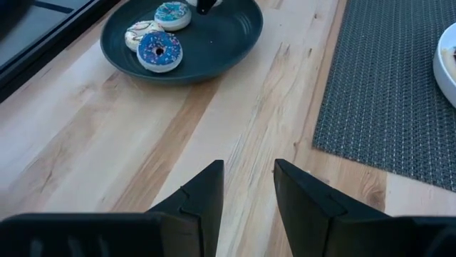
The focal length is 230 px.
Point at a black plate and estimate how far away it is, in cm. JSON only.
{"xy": [221, 34], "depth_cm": 29.6}
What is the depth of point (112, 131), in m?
0.227
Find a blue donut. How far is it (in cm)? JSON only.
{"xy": [159, 53], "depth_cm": 25.2}
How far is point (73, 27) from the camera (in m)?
0.311
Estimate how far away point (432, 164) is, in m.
0.191
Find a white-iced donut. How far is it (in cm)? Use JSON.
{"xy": [143, 27], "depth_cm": 28.0}
